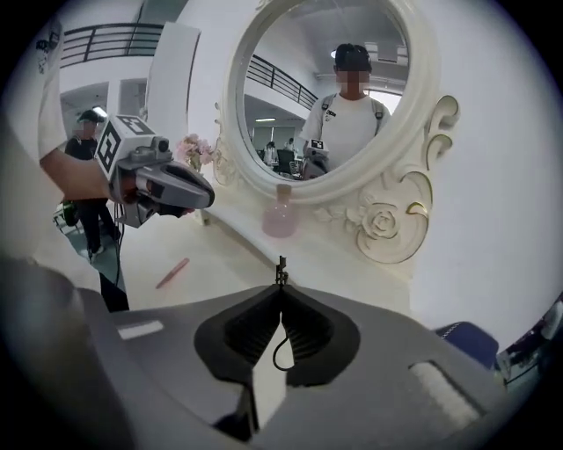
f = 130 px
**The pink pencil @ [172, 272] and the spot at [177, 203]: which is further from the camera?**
the pink pencil @ [172, 272]

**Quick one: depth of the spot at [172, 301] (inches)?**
Around 8 in.

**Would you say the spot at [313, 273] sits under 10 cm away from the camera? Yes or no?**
no

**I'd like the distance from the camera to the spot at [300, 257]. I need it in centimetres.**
24 cm from the camera.

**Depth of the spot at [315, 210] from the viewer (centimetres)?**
Its depth is about 28 cm.

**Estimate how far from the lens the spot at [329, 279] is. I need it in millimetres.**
About 204 mm from the camera.

